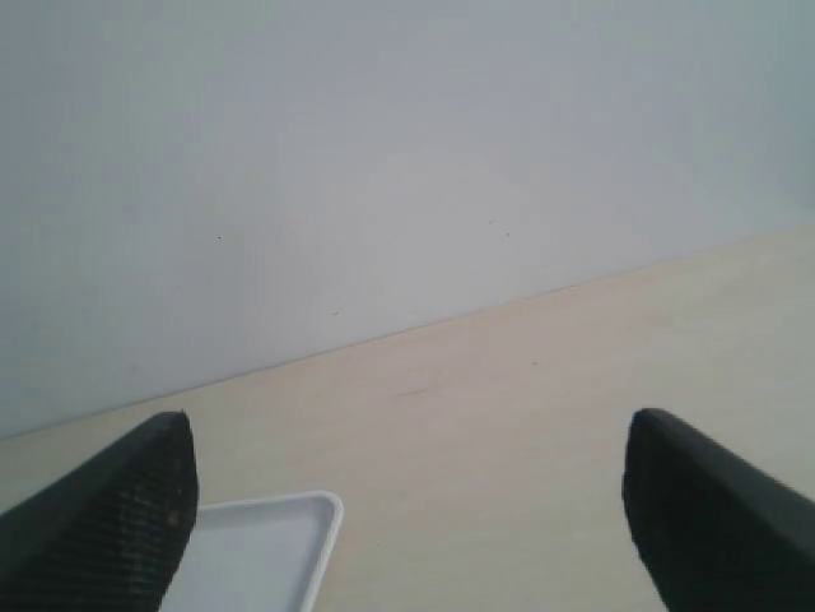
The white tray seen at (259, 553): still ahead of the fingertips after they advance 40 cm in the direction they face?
no
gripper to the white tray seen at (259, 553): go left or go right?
left
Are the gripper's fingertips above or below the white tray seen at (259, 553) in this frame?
above
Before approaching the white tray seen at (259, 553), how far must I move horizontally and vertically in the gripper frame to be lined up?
10.2 cm left / 26.5 cm down
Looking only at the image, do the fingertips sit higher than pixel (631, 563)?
yes
